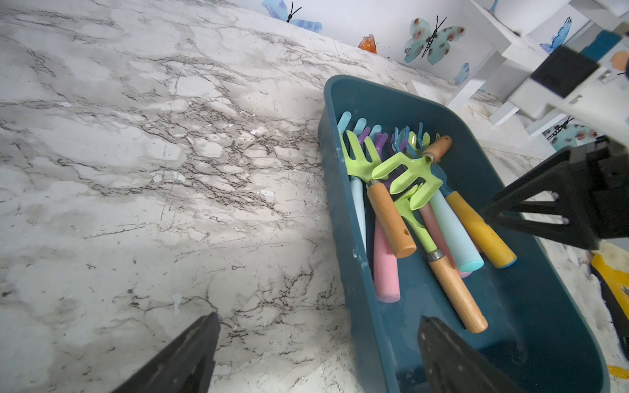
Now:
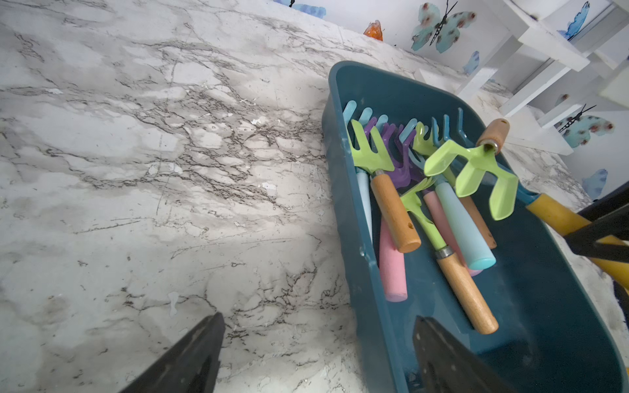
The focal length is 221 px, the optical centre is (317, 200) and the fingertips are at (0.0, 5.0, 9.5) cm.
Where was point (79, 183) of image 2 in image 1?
[88, 190]
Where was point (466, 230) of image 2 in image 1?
[456, 234]
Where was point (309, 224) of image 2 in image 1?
[305, 229]
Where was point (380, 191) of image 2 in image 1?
[377, 199]
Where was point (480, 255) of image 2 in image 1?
[469, 258]
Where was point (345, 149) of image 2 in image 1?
[339, 158]
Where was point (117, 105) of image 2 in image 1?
[124, 117]
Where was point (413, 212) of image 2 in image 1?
[405, 217]
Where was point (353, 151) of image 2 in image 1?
[347, 160]
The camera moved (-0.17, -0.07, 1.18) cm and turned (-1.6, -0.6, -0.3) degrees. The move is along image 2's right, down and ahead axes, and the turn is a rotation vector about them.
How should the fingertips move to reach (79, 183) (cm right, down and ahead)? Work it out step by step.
Match in image 1: (88, 190)
Lens distortion: small
Without the rotation = (88, 190) rotated by (1.6, 0.6, 0.3) degrees = (92, 183)
Shift in x = 92 - 79 = 13 px
Pixels from centre = 92 - 317 = -225 px
Depth = (focal length * move right - pixels from centre * move ahead) / shift = (221 * (-0.17) - (-225) * 1.18) / 13 = (-37.57 - (-265.5)) / 13 = 227.93 / 13 = 17.5 cm
Right of the camera: about -19.0 cm
Down from the camera: about -1.3 cm
Offset = (right, down, depth) - fingertips = (-19.0, -1.3, 17.5) - (0.0, 5.0, 9.5) = (-19.0, -6.3, 8.0) cm
Is that point where the fingertips would close? no
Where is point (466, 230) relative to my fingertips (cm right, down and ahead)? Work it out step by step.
Match in image 1: (456, 234)
Lens distortion: small
Without the rotation = (456, 234) rotated by (1.6, 0.6, 0.3) degrees = (459, 229)
Shift in x = 459 - 466 = -7 px, too small to triangulate
Depth by eye: about 23.0 cm
Right of the camera: about 15.6 cm
Down from the camera: about 2.9 cm
Offset = (right, down, depth) - fingertips = (15.6, 2.9, 23.0) - (0.0, 5.0, 9.5) = (15.6, -2.1, 13.5) cm
Is that point where the fingertips would close? no
